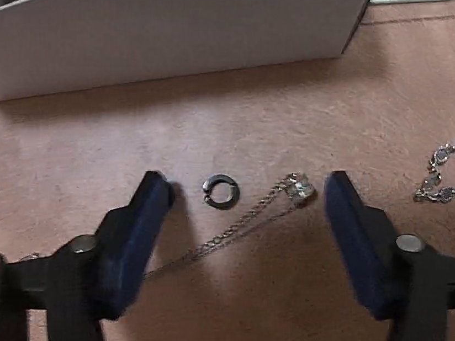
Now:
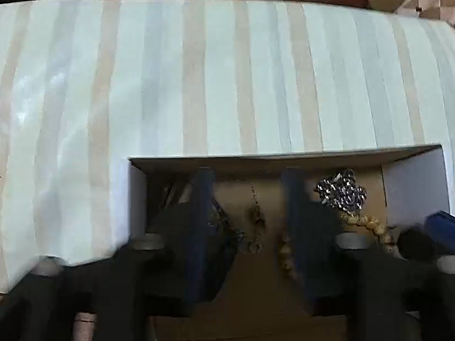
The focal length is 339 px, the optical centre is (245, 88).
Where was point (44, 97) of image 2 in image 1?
out of view
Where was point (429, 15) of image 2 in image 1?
out of view
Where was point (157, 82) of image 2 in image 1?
out of view
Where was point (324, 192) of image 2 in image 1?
out of view
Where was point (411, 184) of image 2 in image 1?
out of view
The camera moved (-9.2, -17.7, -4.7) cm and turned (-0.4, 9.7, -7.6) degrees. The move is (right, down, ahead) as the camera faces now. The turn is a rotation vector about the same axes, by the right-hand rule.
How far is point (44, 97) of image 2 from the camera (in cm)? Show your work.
Same point in image 1: out of view, so can't triangulate
Depth ≈ 20.8 cm
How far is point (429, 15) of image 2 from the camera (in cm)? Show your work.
Same point in image 1: out of view, so can't triangulate
Depth ≈ 55.8 cm
